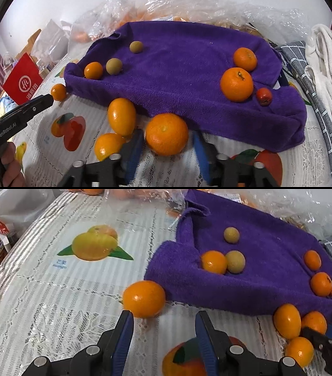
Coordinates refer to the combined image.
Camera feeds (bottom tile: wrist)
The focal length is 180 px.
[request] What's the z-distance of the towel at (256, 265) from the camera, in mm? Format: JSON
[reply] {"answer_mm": 235}
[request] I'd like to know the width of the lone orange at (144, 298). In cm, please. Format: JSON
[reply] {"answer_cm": 3.7}
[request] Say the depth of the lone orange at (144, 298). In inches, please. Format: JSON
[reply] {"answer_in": 5.6}
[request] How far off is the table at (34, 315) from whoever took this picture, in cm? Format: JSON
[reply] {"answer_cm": 12.9}
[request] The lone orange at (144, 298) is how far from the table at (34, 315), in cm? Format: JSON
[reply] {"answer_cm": 10.4}
